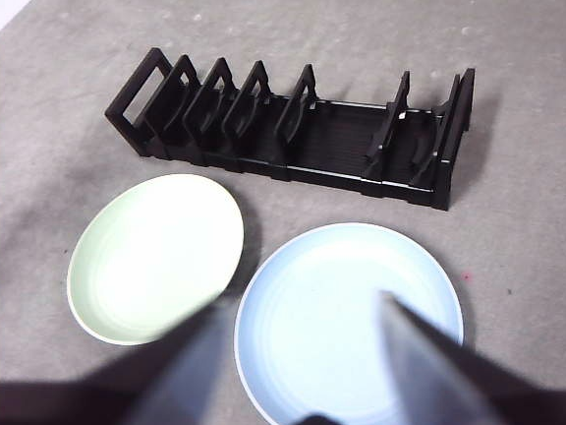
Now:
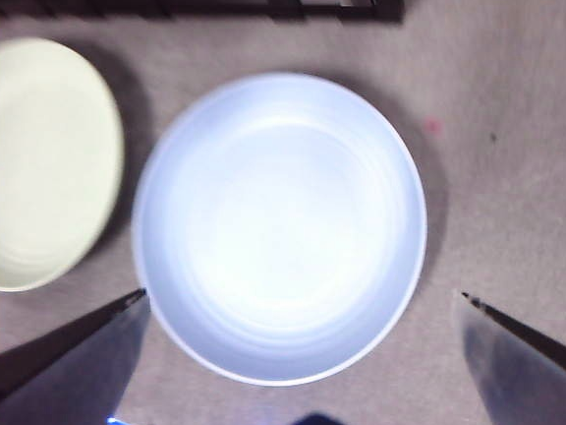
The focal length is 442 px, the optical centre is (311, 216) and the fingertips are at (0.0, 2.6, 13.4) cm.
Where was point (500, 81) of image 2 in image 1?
[514, 256]
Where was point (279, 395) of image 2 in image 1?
out of view
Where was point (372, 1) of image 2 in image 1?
[431, 190]
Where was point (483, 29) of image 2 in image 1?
[503, 222]
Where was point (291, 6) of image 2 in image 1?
[376, 186]
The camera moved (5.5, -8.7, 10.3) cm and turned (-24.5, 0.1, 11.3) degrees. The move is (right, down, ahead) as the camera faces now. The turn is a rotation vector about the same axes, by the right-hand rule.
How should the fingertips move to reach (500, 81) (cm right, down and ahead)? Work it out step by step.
Same point in image 1: (514, 256)
Lens distortion: small
With the camera's turn undone = (514, 256) rotated by (24.5, -0.1, -11.3) degrees = (513, 17)
Parallax in y = 17 - 81 = -64 px
Pixels from centre = 17 - 216 = -199 px
Depth = (focal length * move down - pixels from centre * move ahead) / parallax = (442 * (-8.7) - (-199) * 10.3) / (-64) = (-3845.4 - (-2049.7)) / (-64) = -1795.7 / (-64) = 28.1 cm
Right of the camera = (x - centre x) * depth / focal length = (500 - 311) * 28.1 / 442 = 12.0 cm
Down from the camera = (y - centre y) * depth / focal length = (81 - 216) * 28.1 / 442 = -8.6 cm
Offset = (right, down, depth) - fingertips = (12.0, -8.6, 28.1) - (0.0, 2.6, 13.4) = (12.0, -11.2, 14.7) cm
Between the fingers? no
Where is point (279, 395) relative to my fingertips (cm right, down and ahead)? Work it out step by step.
Same point in image 1: out of view, so can't triangulate
Depth by eye ~ 30.3 cm
Right of the camera = (x - centre x) * depth / focal length = (279 - 311) * 30.3 / 442 = -2.2 cm
Down from the camera = (y - centre y) * depth / focal length = (395 - 216) * 30.3 / 442 = 12.3 cm
Offset = (right, down, depth) - fingertips = (-2.2, 12.3, 30.3) - (0.0, 2.6, 13.4) = (-2.2, 9.7, 16.9) cm
Between the fingers? no
